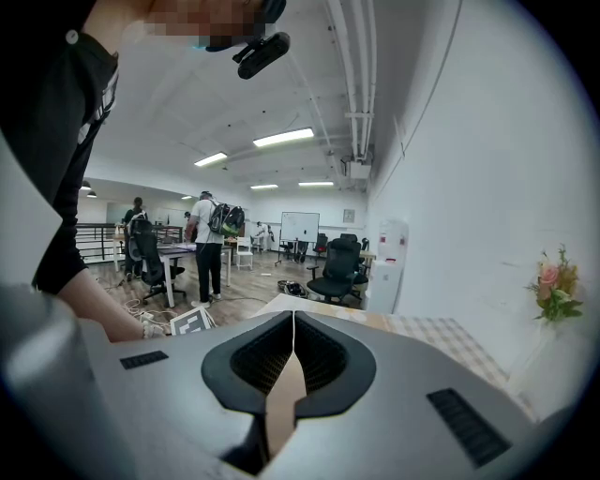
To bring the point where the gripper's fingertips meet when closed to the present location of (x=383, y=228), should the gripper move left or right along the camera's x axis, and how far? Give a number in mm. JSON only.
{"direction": "right", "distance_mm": 938}

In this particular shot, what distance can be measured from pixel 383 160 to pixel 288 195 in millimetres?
3949

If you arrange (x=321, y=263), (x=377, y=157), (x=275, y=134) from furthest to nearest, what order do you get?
(x=321, y=263)
(x=377, y=157)
(x=275, y=134)

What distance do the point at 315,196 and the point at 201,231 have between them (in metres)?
4.683

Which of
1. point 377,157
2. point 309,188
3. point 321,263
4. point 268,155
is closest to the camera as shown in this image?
point 377,157

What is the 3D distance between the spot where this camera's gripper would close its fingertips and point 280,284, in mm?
2653

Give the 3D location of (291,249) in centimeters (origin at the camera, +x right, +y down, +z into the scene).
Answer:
(-30.9, 47.9, 581.8)

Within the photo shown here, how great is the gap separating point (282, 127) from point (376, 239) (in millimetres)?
3345

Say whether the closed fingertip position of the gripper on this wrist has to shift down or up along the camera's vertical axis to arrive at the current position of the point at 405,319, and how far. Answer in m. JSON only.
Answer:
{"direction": "down", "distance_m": 0.306}

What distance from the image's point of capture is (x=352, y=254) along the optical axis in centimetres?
190.5

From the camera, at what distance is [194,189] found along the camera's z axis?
13.874 ft

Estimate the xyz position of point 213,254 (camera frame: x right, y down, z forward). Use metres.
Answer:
(-1.208, 0.231, 1.828)

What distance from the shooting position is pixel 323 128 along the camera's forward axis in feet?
6.923

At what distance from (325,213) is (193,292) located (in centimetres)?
499.6

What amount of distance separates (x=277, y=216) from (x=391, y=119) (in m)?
4.869

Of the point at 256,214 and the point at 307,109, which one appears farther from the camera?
the point at 256,214

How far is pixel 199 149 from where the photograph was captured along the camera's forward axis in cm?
341.8

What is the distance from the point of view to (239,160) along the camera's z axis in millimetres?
4096

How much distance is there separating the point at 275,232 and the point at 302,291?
3.741 m

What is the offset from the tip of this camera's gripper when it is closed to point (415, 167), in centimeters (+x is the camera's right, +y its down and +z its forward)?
(112.3, -73.0, 93.1)

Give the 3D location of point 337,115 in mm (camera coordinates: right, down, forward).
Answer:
(785, -2502, 2307)

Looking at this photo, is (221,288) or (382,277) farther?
(221,288)

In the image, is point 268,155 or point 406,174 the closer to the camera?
point 406,174

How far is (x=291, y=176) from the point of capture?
5.132m

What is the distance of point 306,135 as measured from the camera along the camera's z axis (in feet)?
7.014

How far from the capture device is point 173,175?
3606 millimetres

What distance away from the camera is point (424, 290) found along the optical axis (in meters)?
0.782
